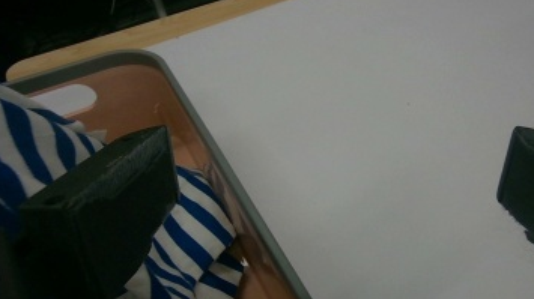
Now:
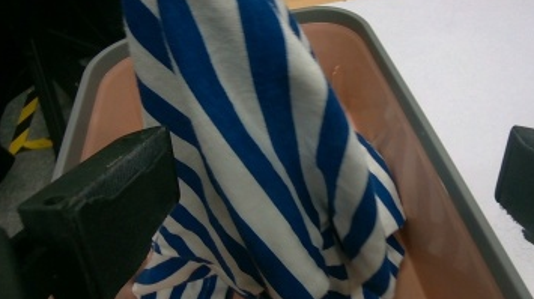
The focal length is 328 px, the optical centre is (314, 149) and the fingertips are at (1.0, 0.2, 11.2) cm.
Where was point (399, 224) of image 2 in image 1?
[226, 243]
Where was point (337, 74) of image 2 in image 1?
[159, 111]
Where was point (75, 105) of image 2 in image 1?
out of view
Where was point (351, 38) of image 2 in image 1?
[157, 76]
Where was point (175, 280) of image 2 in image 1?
out of view
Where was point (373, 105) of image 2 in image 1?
[192, 136]
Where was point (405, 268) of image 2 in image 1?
[251, 282]
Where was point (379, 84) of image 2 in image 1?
[187, 115]
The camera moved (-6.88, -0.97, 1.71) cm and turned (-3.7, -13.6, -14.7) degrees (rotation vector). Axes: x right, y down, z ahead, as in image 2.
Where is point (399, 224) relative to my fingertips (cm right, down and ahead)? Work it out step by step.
Same point in image 1: (226, 243)
Lens distortion: small
With the camera's turn undone = (226, 243) rotated by (3.7, 13.6, 14.7) degrees = (289, 203)
Shift in x = 289 - 399 = -110 px
Pixels from centre = 289 - 314 = -25 px
Depth = (focal length × move right - pixels from centre × move ahead) / shift = (328 × (-6.88) - (-25) × 1.71) / (-110) = (-2256.64 - (-42.75)) / (-110) = -2213.89 / (-110) = 20.1 cm
Right of the camera = (x - centre x) × depth / focal length = (399 - 314) × 20.1 / 328 = 5.2 cm
Down from the camera = (y - centre y) × depth / focal length = (224 - 149) × 20.1 / 328 = 4.6 cm
From the fingertips = (right, down, depth) - fingertips = (5.2, 4.6, 20.1) - (1.0, 0.2, 11.2) = (4.2, 4.4, 8.9) cm
Would closing now pinch that exact spot? no
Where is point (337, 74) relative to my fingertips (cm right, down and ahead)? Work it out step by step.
Same point in image 1: (159, 111)
Lens distortion: small
With the camera's turn undone = (159, 111) rotated by (3.7, 13.6, 14.7) degrees = (260, 67)
Shift in x = 260 - 337 = -77 px
Pixels from centre = 260 - 314 = -54 px
Depth = (focal length × move right - pixels from centre × move ahead) / shift = (328 × (-6.88) - (-54) × 1.71) / (-77) = (-2256.64 - (-92.34)) / (-77) = -2164.3 / (-77) = 28.1 cm
Right of the camera = (x - centre x) × depth / focal length = (337 - 314) × 28.1 / 328 = 2.0 cm
Down from the camera = (y - centre y) × depth / focal length = (74 - 149) × 28.1 / 328 = -6.4 cm
From the fingertips = (right, down, depth) - fingertips = (2.0, -6.4, 28.1) - (1.0, 0.2, 11.2) = (1.0, -6.6, 16.9) cm
Would closing now pinch that exact spot? no
